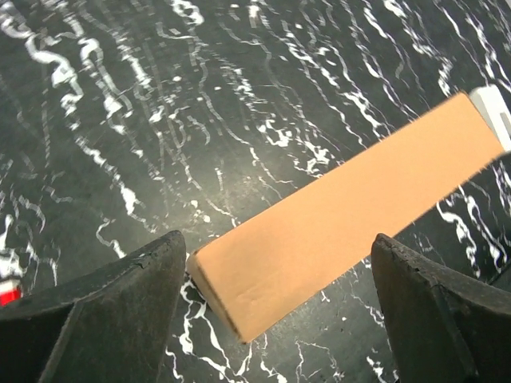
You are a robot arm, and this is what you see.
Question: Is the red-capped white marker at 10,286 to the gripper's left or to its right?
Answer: Left.

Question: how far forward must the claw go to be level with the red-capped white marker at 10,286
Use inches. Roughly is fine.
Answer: 2 in.

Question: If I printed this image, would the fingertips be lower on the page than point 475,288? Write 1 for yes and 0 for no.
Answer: 0.

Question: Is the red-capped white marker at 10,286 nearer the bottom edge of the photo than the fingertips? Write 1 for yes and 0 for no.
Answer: 1.

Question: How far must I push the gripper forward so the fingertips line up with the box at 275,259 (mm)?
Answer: 22 mm.

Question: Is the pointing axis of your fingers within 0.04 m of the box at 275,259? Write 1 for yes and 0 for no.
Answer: 0

